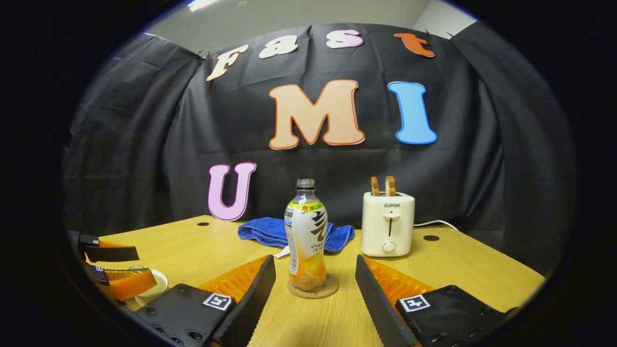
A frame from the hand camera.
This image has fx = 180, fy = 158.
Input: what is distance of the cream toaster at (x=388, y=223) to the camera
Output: 33.7 cm
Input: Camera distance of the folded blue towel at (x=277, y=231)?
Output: 50.8 cm
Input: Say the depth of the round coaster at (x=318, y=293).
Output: 22.6 cm
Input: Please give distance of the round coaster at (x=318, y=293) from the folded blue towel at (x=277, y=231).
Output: 30.5 cm
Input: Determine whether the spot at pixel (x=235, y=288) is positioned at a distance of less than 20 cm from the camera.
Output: yes
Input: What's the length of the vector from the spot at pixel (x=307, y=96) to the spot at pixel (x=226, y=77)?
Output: 54.9 cm
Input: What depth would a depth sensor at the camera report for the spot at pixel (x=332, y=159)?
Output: 63.4 cm
